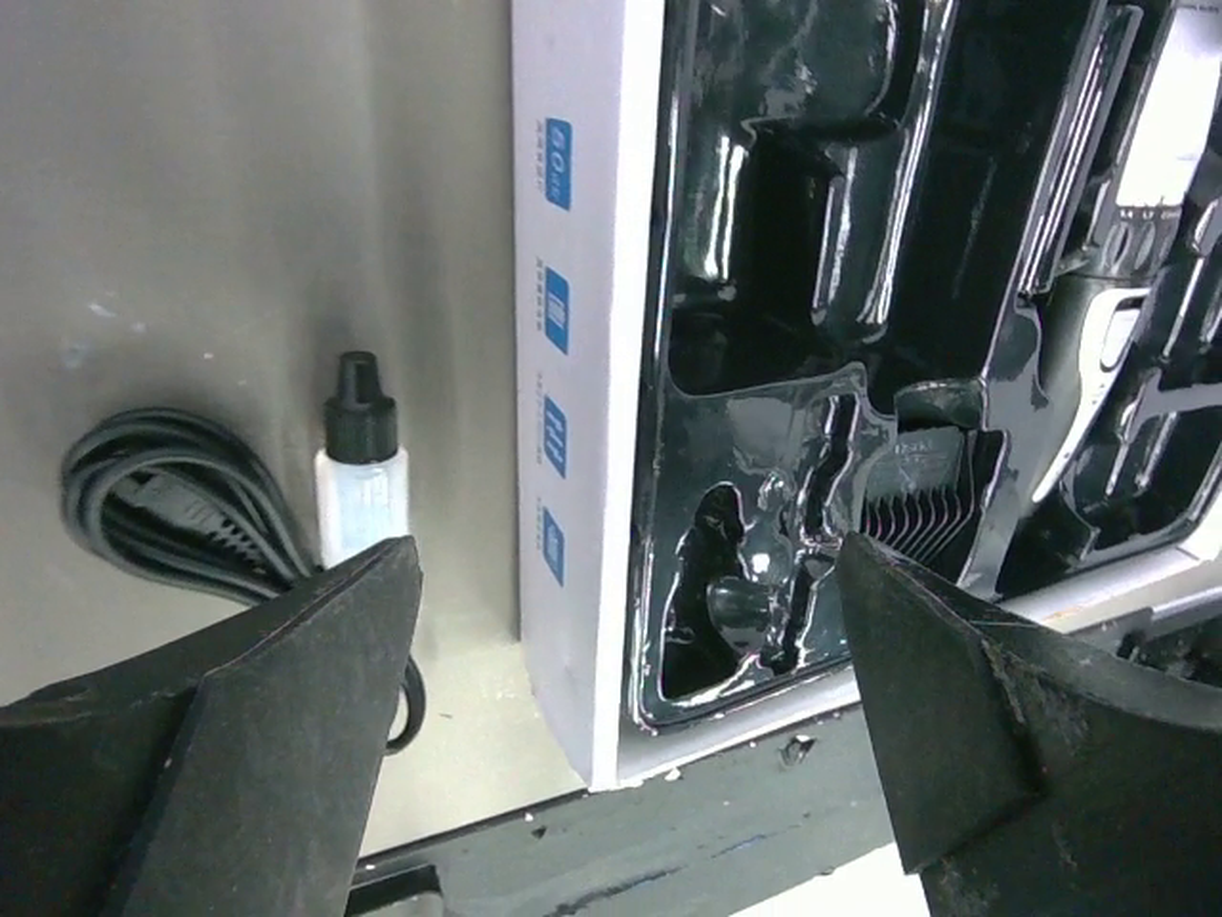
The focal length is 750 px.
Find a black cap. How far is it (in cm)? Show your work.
Location: (363, 430)
Edges: (361, 352), (361, 463)
Size in the image = 463 − 352 = 111 px
Physical size ≈ 2.5 cm
Distance = focal length × physical size ÷ size in the image = 750 × 2.5 ÷ 111 = 16.9 cm
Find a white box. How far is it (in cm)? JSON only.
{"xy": [587, 56], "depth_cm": 12.6}
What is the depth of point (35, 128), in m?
0.130
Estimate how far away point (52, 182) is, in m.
0.135
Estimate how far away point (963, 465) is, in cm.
21.9
